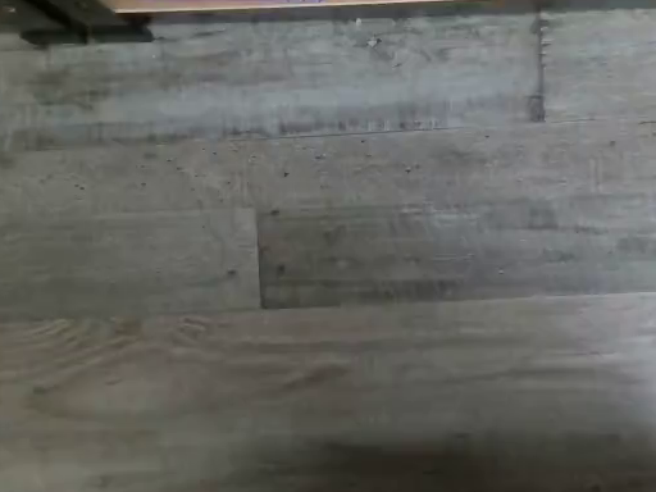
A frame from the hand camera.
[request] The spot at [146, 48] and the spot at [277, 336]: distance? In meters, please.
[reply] Close to 0.265 meters.
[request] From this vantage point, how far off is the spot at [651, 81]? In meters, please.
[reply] Roughly 0.623 meters.
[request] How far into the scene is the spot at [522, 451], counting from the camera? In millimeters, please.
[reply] Maybe 631 millimeters.
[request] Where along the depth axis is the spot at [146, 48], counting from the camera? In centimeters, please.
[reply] Maybe 65.6 centimeters.
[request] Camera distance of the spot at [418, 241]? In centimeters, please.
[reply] Approximately 63.7 centimeters.
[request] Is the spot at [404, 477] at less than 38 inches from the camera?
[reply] yes
